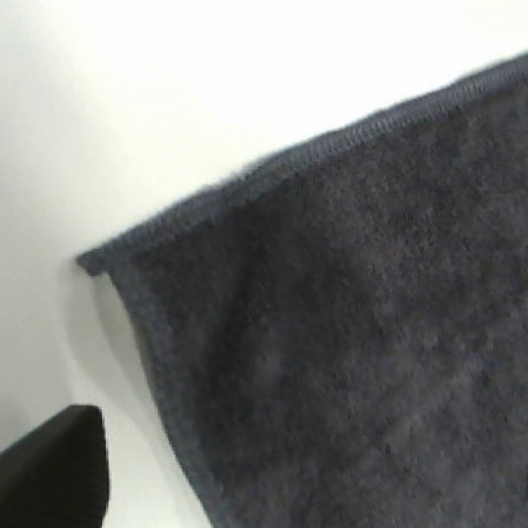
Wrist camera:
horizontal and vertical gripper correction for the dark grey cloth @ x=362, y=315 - Right by 12 mm; up by 3 mm
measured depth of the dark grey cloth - 172 mm
